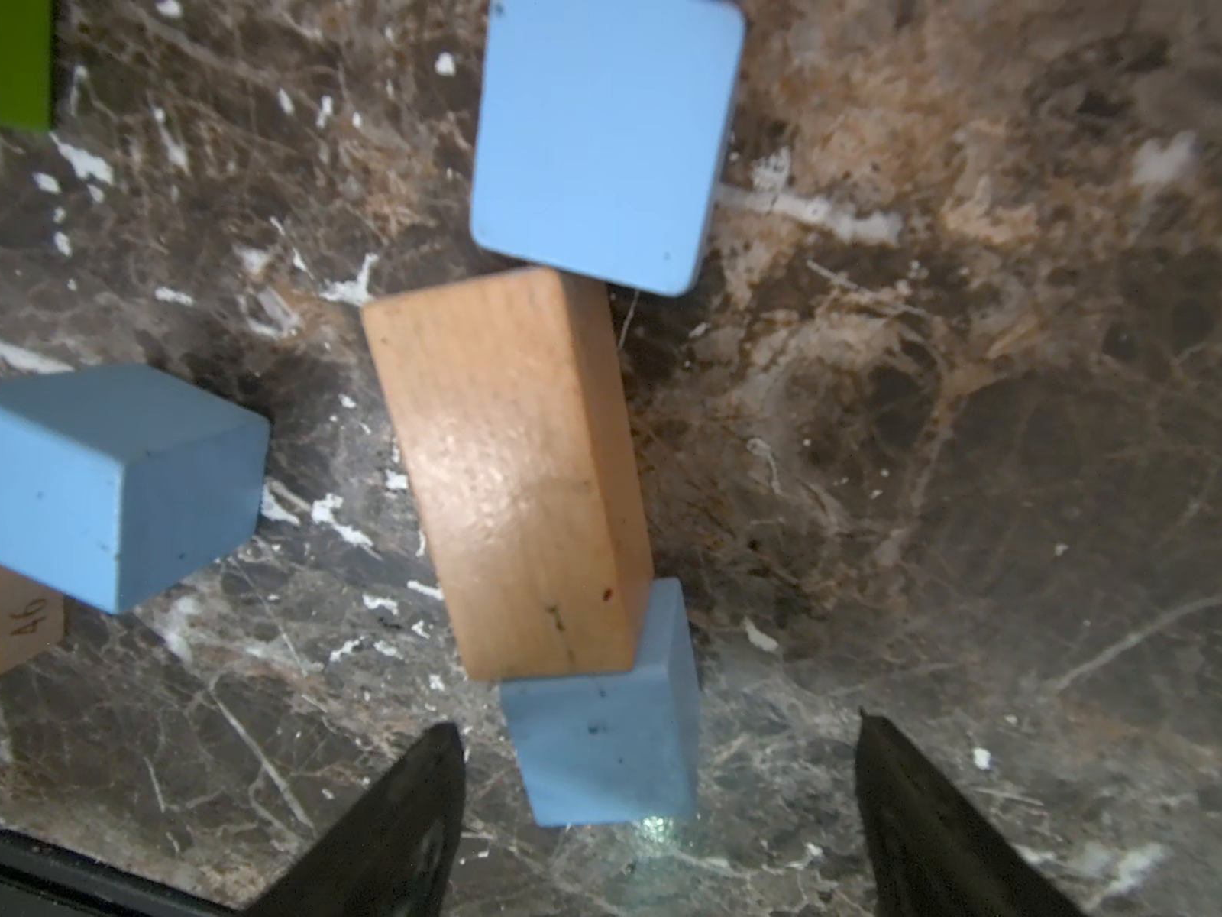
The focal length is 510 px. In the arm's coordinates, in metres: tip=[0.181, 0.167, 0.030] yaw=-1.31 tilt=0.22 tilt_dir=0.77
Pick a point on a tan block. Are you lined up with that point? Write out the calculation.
Tan block: at (507, 468)
Where the gripper would land: (661, 747)
Gap right in the image: about -0.022 m
Gap up in the image: about 0.052 m
Image right, in the arm's axes = (cos(yaw), sin(yaw)) = (cos(-1.31), sin(-1.31)) = (0.258, -0.966)
Image up, in the arm's axes = (-sin(yaw), cos(yaw)) = (0.966, 0.258)
Move = gap right * image right + gap up * image up = -0.022 * (0.258, -0.966) + 0.052 * (0.966, 0.258) = (0.045, 0.035) m
New position = tip + move = (0.181, 0.167) + (0.045, 0.035) = (0.226, 0.202) m
Length of the move = sqrt(0.045^2 + 0.035^2) = 0.057 m
Lined up (within 0.02 m)? 0.057 >= 0.02, so no
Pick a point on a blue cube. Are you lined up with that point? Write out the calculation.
Blue cube: at (602, 713)
Where the gripper would land: (661, 747)
Gap right in the image: about -0.010 m
Gap up in the image: about 0.011 m
Image right, in the arm's axes = (cos(yaw), sin(yaw)) = (cos(-1.31), sin(-1.31)) = (0.258, -0.966)
Image up, in the arm's axes = (-sin(yaw), cos(yaw)) = (0.966, 0.258)
Move = gap right * image right + gap up * image up = -0.010 * (0.258, -0.966) + 0.011 * (0.966, 0.258) = (0.008, 0.012) m
New position = tip + move = (0.181, 0.167) + (0.008, 0.012) = (0.189, 0.179) m
Length of the move = sqrt(0.008^2 + 0.012^2) = 0.014 m
Lined up (within 0.02 m)? 0.014 < 0.02, so yes
